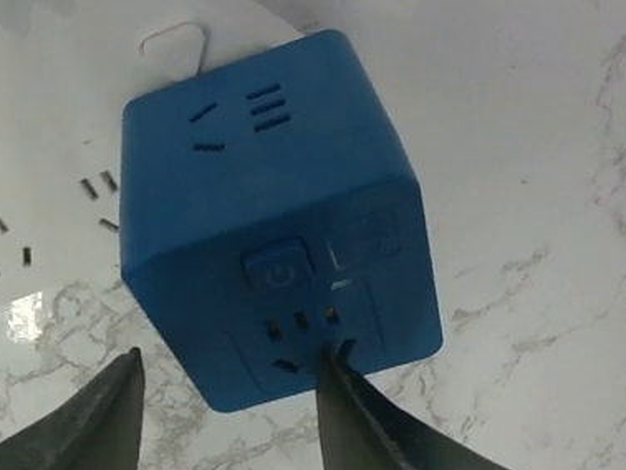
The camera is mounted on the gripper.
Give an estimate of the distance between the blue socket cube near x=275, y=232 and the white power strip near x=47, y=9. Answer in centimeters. 8.6 cm.
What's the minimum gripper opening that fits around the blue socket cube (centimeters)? 6.0 cm.
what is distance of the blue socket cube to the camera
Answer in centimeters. 12.8 cm.
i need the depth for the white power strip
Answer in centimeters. 16.0 cm.
